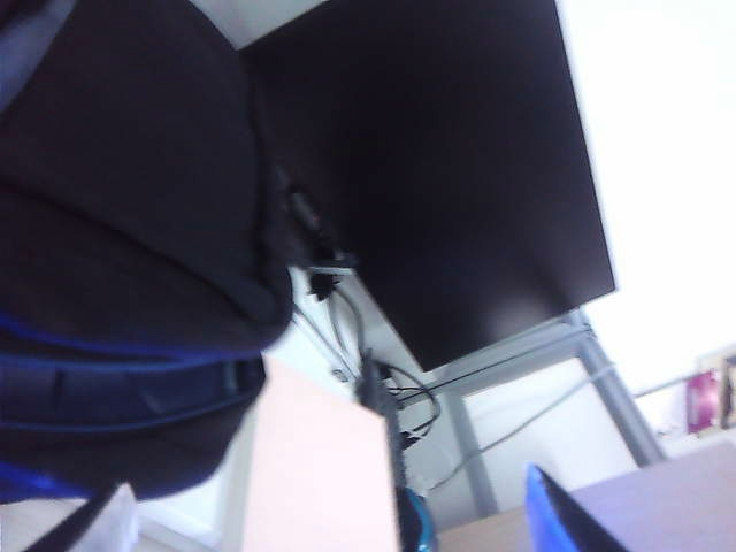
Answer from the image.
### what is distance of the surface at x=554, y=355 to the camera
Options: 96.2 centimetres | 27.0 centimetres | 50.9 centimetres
96.2 centimetres

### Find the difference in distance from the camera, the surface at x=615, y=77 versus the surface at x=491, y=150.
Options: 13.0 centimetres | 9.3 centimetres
9.3 centimetres

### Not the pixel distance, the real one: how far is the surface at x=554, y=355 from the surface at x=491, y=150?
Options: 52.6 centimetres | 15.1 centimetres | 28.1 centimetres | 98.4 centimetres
52.6 centimetres

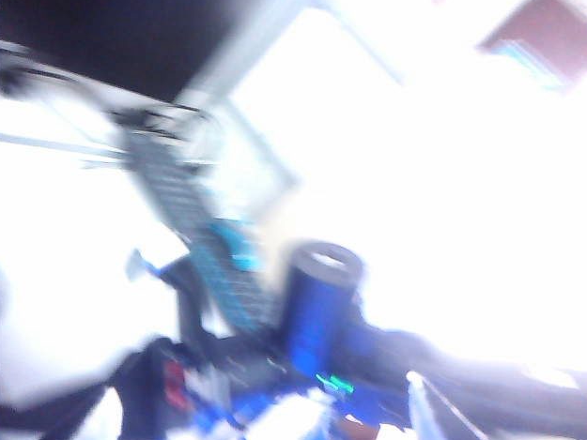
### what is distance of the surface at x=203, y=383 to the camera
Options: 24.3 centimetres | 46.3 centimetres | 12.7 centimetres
24.3 centimetres

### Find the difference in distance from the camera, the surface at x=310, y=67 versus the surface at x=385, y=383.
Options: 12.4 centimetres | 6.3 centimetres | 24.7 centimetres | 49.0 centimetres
49.0 centimetres

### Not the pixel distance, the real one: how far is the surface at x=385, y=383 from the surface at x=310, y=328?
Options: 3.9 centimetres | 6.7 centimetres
6.7 centimetres

